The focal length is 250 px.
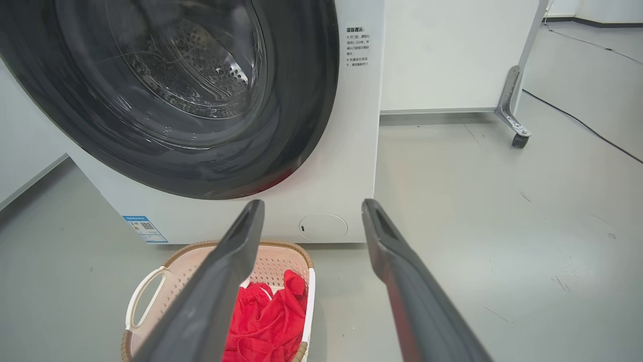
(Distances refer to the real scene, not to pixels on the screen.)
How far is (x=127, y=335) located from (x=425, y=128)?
1.165m

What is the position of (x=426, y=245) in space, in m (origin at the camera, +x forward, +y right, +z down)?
(0.632, 0.269, 0.118)

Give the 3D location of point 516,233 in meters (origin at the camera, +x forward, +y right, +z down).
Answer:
(0.628, 0.504, 0.087)

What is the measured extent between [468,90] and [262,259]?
3.230 feet

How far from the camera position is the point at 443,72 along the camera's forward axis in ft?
2.981

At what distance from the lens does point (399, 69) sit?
0.913m

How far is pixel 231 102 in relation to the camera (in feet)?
1.401

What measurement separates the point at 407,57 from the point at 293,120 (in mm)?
717

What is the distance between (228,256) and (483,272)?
0.637m

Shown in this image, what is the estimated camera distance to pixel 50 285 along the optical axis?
2.179ft

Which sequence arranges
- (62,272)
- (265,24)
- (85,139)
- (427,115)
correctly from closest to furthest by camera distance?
(265,24) < (85,139) < (62,272) < (427,115)

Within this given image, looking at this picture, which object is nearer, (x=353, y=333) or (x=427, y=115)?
(x=353, y=333)

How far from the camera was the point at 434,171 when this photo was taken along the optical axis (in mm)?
861

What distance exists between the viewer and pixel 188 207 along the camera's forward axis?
1.825 feet

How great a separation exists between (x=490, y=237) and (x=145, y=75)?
32.45 inches

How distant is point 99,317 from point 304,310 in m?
0.520

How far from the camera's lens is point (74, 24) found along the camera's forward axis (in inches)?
13.28

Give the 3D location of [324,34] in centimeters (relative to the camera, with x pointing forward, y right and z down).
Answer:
(31.5, 0.4, -21.0)

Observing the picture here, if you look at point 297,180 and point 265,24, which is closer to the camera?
point 265,24

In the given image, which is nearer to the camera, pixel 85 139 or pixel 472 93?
pixel 85 139

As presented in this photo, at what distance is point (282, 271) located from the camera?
505 mm

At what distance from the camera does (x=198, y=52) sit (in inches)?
15.37

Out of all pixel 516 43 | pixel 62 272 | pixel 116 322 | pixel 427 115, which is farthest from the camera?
pixel 427 115
